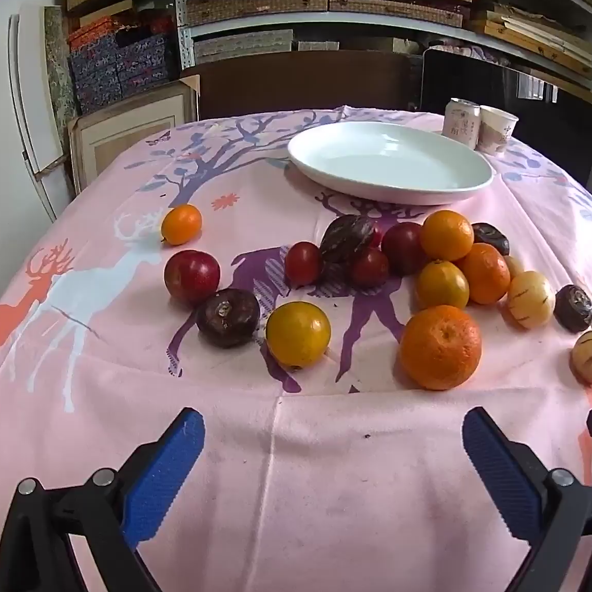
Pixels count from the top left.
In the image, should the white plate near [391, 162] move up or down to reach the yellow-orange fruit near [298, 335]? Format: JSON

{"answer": "down"}

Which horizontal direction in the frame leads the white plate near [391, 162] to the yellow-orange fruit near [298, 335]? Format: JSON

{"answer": "left"}

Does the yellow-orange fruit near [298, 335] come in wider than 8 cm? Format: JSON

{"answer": false}

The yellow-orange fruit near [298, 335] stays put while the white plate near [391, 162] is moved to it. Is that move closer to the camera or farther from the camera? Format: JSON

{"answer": "closer"}

